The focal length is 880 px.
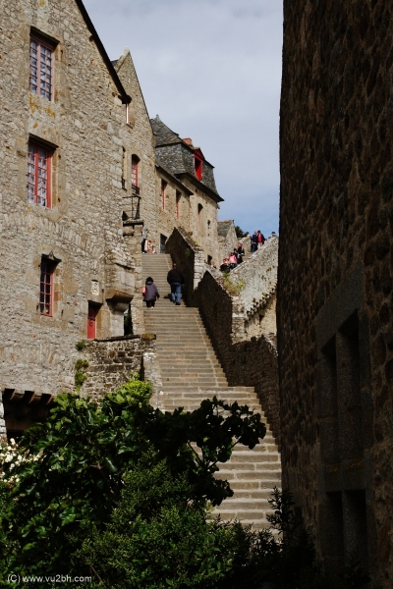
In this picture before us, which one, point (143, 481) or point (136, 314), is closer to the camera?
point (143, 481)

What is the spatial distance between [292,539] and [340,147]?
117 inches

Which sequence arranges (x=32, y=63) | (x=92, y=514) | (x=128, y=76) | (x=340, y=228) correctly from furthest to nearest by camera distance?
1. (x=128, y=76)
2. (x=32, y=63)
3. (x=92, y=514)
4. (x=340, y=228)

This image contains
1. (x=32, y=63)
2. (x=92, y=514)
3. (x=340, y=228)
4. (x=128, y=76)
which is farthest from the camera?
(x=128, y=76)

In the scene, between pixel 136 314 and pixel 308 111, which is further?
pixel 136 314

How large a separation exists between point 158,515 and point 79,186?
1597 centimetres

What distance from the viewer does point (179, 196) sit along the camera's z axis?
40688mm

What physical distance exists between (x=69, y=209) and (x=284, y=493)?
14.2 m

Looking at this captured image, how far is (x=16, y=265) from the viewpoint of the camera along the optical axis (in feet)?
60.2

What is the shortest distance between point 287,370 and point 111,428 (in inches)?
73.5

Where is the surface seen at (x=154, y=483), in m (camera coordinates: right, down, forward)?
(-0.27, 1.24, 5.81)

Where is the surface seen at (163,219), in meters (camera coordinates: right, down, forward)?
(-1.42, -3.24, 38.03)

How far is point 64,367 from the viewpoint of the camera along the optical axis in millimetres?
19438

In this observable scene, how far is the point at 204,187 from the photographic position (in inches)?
1751

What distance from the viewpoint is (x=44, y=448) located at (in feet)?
21.0

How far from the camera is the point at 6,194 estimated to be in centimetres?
1836

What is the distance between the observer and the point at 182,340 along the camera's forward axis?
74.6 feet

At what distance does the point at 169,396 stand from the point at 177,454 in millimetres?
11799

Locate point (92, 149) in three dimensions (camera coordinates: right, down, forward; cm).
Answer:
(-254, -355, 2164)

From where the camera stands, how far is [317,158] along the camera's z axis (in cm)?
601

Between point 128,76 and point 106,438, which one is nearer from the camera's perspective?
point 106,438

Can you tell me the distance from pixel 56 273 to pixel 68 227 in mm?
1232

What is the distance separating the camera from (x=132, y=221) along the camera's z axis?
23969mm
